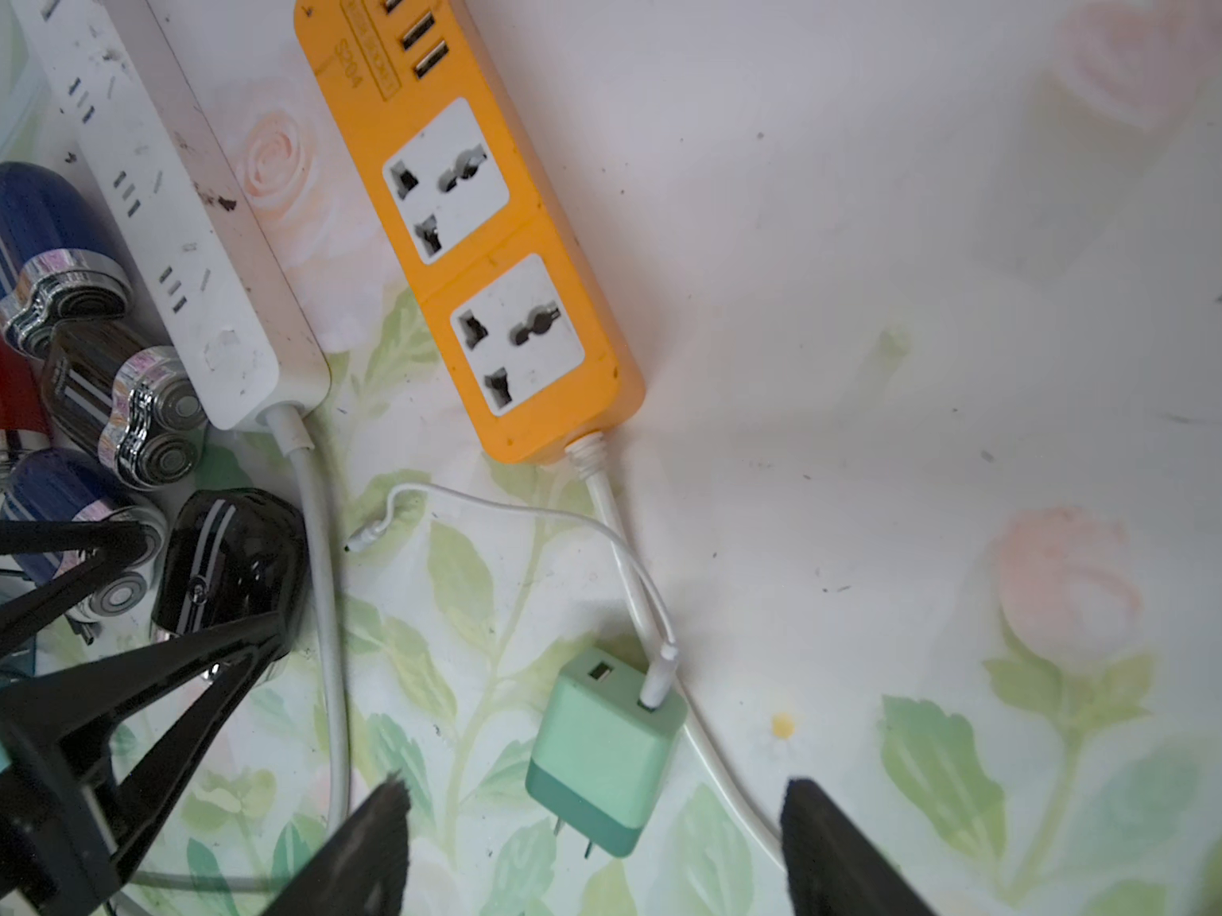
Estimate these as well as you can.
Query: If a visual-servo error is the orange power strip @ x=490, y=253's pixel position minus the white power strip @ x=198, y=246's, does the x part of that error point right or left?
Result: right
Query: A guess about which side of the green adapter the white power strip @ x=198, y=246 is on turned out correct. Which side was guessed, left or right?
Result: left
